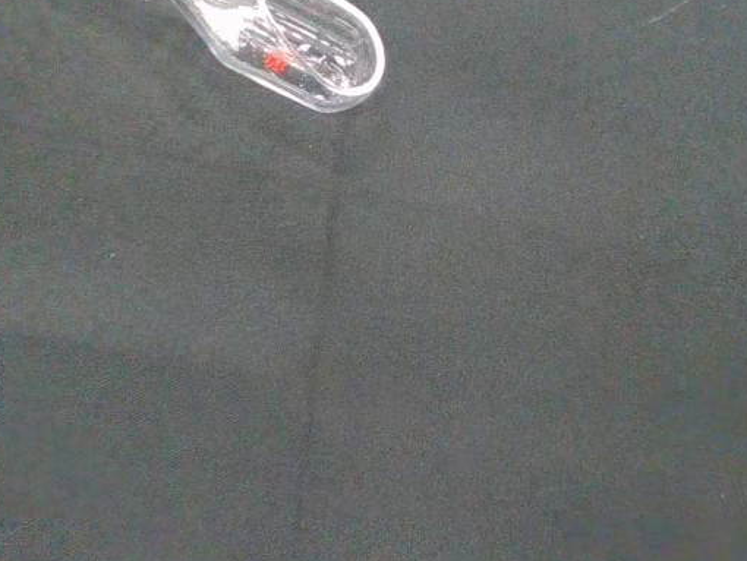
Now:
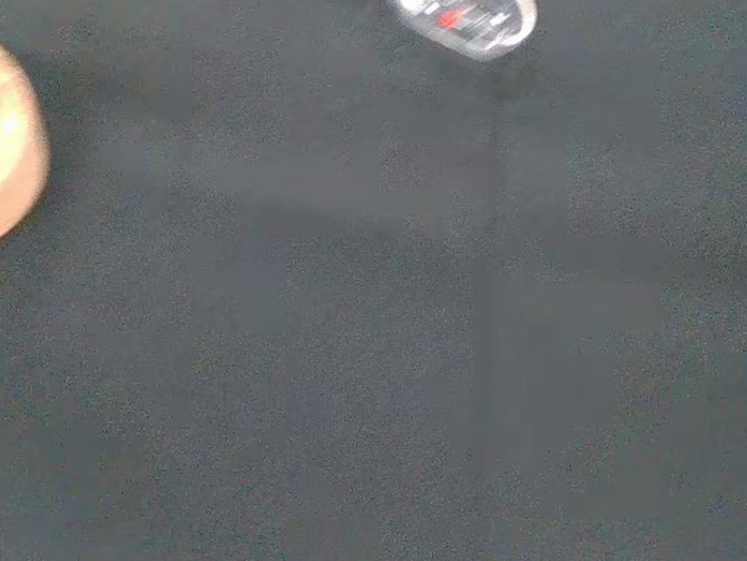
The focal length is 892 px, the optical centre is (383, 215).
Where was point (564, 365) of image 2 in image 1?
[406, 547]
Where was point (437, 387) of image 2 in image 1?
out of view
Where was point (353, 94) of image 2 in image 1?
[136, 161]
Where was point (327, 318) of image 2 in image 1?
[63, 498]
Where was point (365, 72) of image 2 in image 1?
[155, 130]
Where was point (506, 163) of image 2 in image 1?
[343, 256]
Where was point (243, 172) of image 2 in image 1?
out of view
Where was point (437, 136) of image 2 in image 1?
[251, 220]
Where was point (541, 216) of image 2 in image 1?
[387, 330]
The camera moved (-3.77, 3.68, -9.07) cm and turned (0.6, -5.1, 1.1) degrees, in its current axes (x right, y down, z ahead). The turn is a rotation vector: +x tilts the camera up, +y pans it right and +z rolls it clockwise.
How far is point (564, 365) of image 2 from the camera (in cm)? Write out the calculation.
In image 1: (406, 547)
Lens distortion: small
Corrected for the turn = (406, 547) rotated by (-0.6, 5.1, -1.1) degrees = (493, 559)
Parallax in y = 559 - 365 = 194 px
Pixels from centre = 559 - 215 = 344 px
Depth = (focal length × move down - pixels from centre × move ahead) / parallax = (892 × 3.68 - 344 × (-9.07)) / 194 = (3282.56 - (-3120.08)) / 194 = 6402.64 / 194 = 33.0 cm
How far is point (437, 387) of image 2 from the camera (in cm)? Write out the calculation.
In image 1: out of view, so can't triangulate
Depth ≈ 31.8 cm
